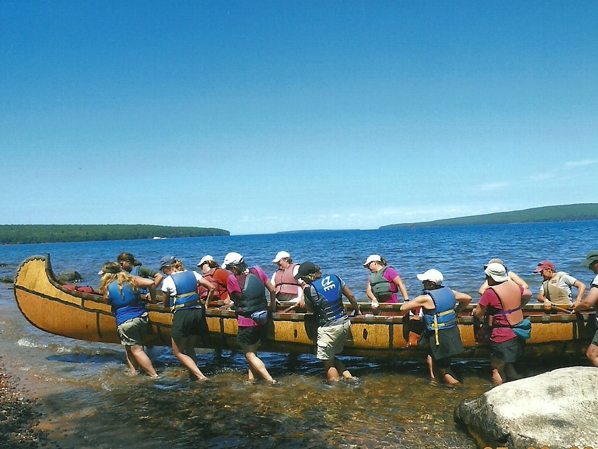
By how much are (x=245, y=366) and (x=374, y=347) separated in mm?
2766

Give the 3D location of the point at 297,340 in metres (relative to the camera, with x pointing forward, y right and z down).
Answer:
(8.51, -0.02, 2.18)

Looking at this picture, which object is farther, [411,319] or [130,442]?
[411,319]

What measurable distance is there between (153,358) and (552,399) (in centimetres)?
803

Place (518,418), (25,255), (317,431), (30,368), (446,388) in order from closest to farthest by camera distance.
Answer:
(518,418) < (317,431) < (446,388) < (30,368) < (25,255)

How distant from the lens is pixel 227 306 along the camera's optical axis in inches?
372

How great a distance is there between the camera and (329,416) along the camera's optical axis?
21.3 feet

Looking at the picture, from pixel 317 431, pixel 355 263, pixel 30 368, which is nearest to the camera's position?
pixel 317 431

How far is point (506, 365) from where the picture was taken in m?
7.07

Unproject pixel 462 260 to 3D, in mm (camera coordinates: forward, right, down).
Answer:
(35090, 12653, 2818)

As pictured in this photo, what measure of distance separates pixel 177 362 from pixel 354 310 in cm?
410

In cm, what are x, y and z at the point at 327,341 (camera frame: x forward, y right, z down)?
(757, 47, 197)

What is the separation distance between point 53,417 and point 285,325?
156 inches

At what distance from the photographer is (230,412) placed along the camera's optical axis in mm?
6732

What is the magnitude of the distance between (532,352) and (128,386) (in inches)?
282

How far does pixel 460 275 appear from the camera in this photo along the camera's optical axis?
2519 cm

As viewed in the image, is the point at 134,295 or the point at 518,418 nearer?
the point at 518,418

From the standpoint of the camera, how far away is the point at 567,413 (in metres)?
4.94

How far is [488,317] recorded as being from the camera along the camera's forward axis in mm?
7044

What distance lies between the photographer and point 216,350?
1053 centimetres

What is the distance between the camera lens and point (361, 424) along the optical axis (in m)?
6.18

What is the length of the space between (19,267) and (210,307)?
15.9 ft

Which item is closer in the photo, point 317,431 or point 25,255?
point 317,431
